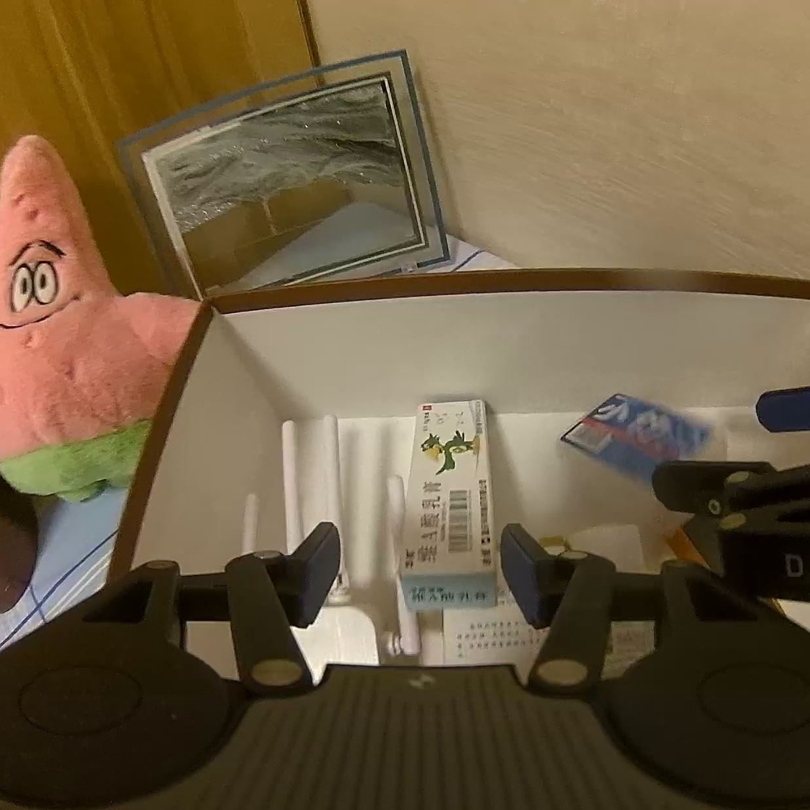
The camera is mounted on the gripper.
- the ointment carton aperture needed: 3.7 cm
- estimated 3D distance, the box at column 526, row 283 to the ointment carton at column 449, row 497: 10.1 cm
- the box observed depth: 20.9 cm
